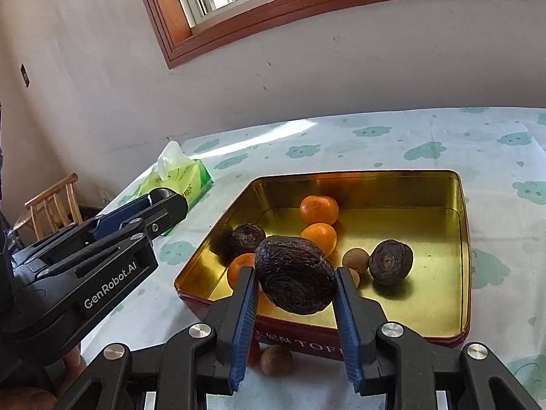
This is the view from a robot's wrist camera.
the dark wrinkled fruit at 294,273 width (real): 3.0 centimeters
